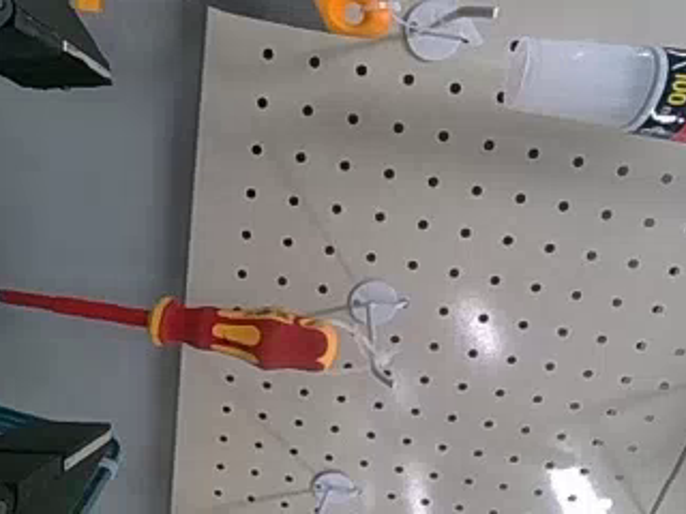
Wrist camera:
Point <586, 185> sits 30 cm from the camera.
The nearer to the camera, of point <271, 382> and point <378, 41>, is point <378, 41>.
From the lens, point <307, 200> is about 31 cm away.
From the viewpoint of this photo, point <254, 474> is 38 cm away.
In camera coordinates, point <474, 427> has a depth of 36 cm.
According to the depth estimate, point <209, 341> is 24 cm from the camera.
